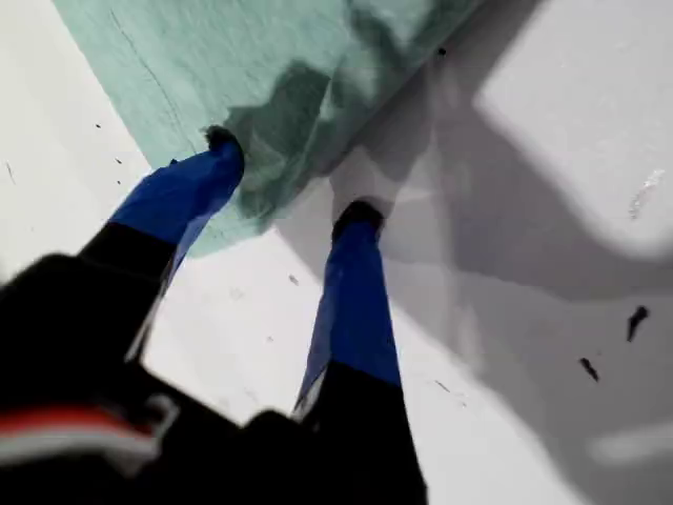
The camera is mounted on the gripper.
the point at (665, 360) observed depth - 12.3 centimetres.
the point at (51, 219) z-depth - 23.8 centimetres.
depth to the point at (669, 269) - 11.3 centimetres.
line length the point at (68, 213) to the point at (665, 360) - 22.5 centimetres.
